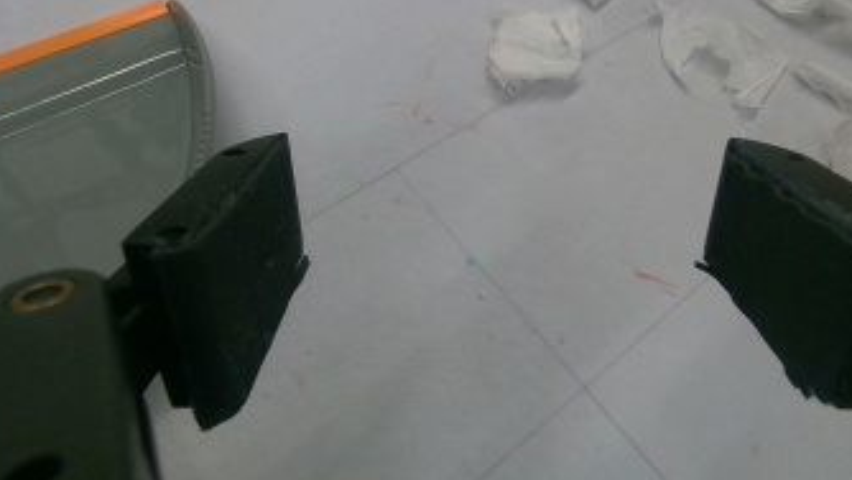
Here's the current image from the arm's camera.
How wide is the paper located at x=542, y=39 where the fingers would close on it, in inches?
I'd estimate 1.5 in.
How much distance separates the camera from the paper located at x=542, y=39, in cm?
22.1 cm from the camera.
